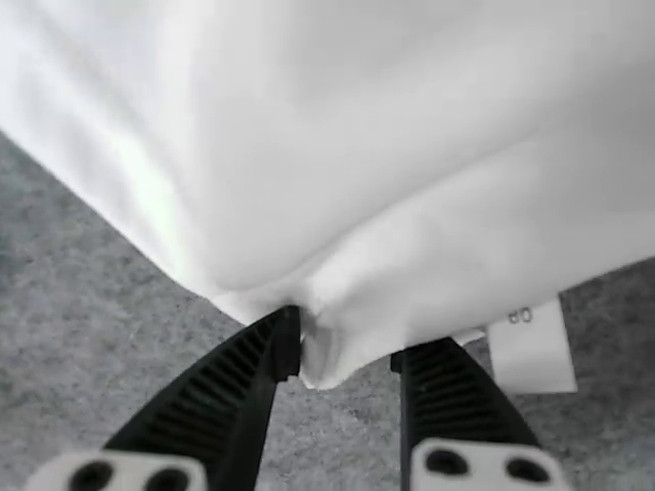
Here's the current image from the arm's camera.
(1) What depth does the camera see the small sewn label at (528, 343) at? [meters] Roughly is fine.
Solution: That's 0.12 m.
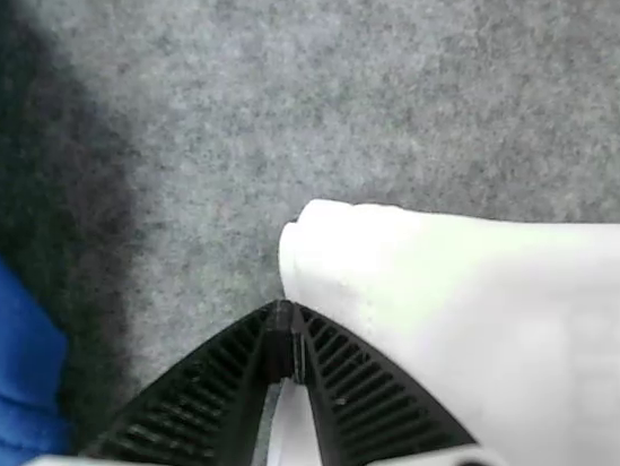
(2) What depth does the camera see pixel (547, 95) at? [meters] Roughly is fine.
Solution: That's 0.12 m.
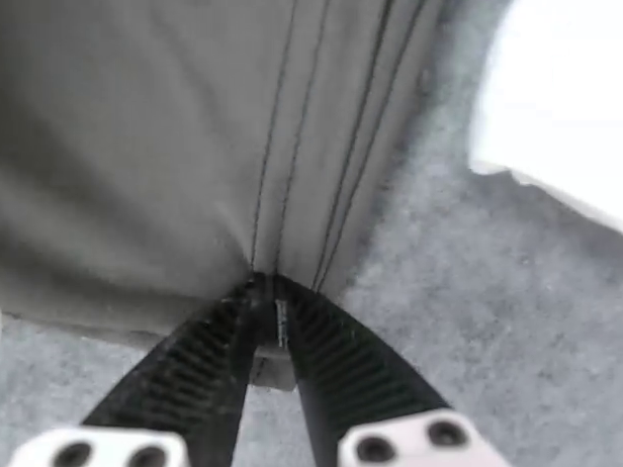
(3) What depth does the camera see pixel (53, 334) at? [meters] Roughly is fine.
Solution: That's 0.13 m.
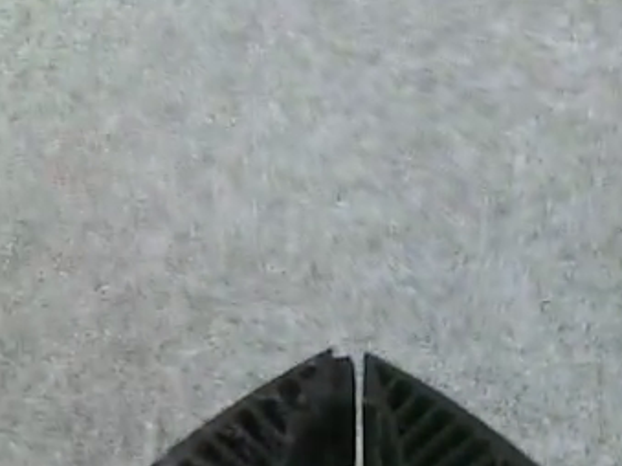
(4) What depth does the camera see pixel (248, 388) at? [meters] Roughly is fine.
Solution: That's 0.28 m.
